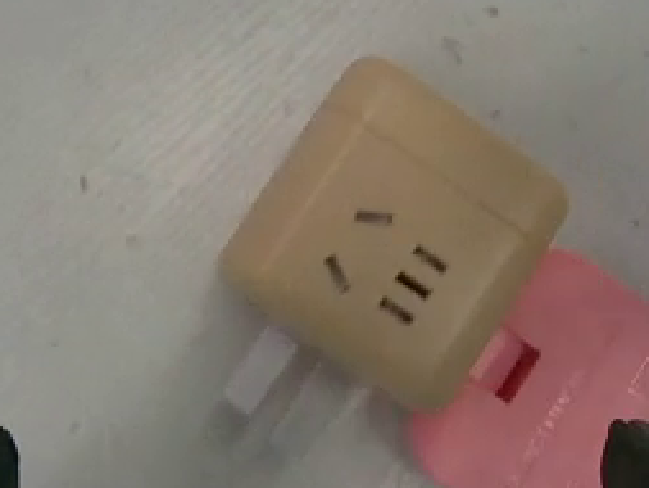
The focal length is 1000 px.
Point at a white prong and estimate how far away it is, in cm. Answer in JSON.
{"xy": [262, 381], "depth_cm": 25.5}
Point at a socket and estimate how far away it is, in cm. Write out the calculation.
Location: (396, 235)
Edges: (320, 350), (474, 120)
Span in pixels = √((474 - 320)² + (350 - 120)²) = 277 px
True span ≈ 5.7 cm
Depth = focal length · true span / span in pixels = 1000 · 5.7 / 277 = 20.6 cm
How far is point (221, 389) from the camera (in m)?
0.253
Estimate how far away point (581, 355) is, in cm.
23.6
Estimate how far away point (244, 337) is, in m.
0.255
